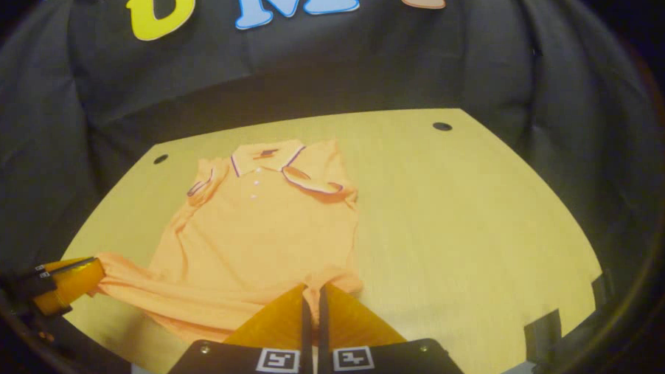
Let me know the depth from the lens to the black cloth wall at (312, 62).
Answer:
576 mm
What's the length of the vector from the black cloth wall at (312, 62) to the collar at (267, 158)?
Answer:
350 mm
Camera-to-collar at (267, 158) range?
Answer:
491 mm
